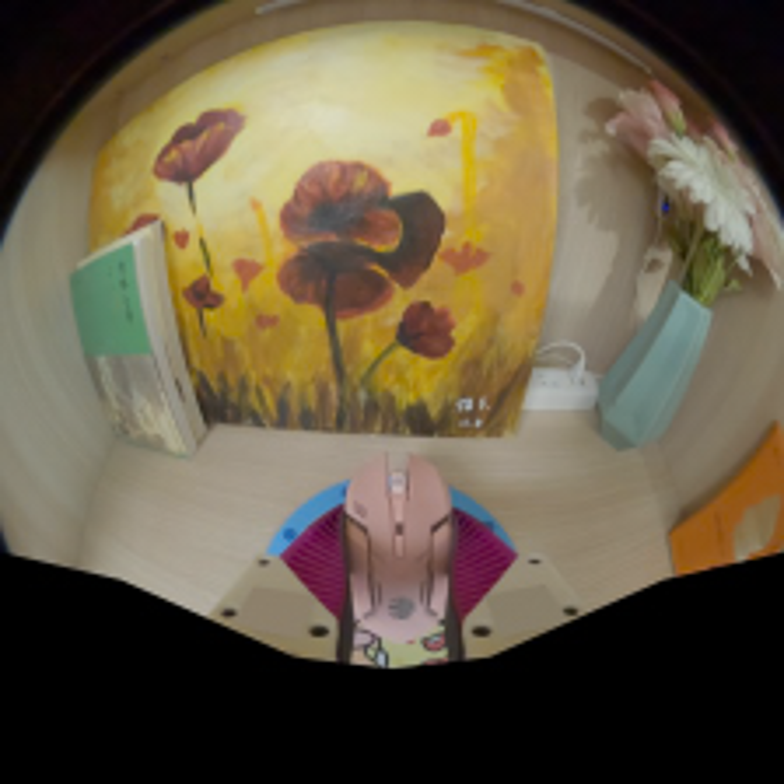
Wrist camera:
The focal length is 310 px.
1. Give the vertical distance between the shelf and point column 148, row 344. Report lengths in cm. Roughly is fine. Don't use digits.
thirteen centimetres
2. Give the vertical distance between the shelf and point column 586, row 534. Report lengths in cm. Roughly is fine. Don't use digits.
zero centimetres
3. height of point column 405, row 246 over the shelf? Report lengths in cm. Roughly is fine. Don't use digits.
eighteen centimetres
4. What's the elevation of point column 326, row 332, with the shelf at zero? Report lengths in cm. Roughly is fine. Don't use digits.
eleven centimetres
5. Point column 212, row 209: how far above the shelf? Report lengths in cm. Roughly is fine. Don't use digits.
twenty-two centimetres
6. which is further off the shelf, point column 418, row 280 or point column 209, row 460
point column 418, row 280
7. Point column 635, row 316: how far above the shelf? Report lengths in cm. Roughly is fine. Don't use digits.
ten centimetres
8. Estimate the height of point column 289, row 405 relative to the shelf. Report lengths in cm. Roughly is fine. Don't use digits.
four centimetres
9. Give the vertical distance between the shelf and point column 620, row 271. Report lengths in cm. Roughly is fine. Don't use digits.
sixteen centimetres
